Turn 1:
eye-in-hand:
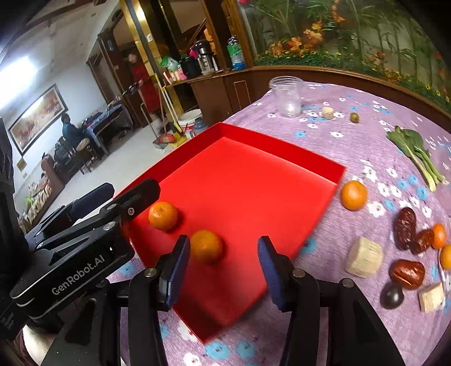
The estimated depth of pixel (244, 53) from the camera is 1.0 m.
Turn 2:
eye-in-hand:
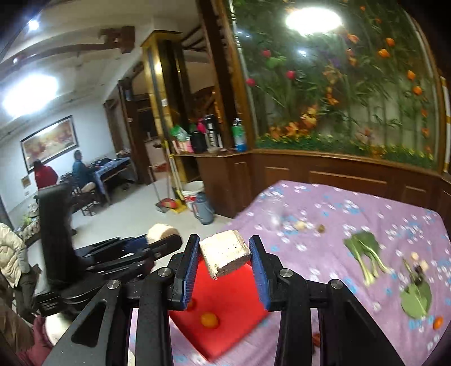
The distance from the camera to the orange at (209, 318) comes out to 0.3 m.
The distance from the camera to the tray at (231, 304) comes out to 0.3 m.
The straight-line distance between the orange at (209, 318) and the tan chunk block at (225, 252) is 0.3 m.
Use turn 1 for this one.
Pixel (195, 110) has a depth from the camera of 1.8 m.
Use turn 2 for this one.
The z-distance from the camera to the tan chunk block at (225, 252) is 0.1 m.
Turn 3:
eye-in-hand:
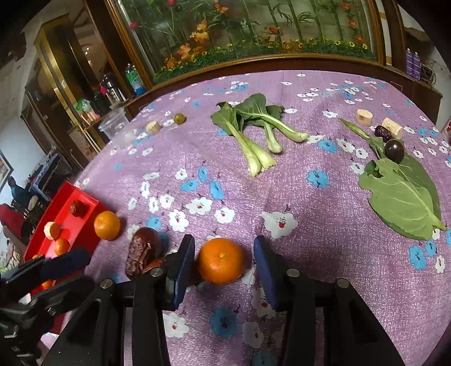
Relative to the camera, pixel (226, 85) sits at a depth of 0.4 m.
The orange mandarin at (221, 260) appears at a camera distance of 0.1 m.
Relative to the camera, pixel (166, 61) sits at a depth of 1.0 m.
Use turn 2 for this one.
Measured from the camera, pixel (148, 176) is 3.6 m away.
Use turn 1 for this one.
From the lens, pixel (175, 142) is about 2.1 m away.
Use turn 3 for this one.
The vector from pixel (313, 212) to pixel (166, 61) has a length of 1.5 m.
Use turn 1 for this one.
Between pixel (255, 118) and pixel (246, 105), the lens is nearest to pixel (255, 118).
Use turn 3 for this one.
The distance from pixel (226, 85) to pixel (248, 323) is 0.5 m.
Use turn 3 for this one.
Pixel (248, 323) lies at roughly 0.1 m from the camera.
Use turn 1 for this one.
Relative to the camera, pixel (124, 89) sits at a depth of 2.6 m.
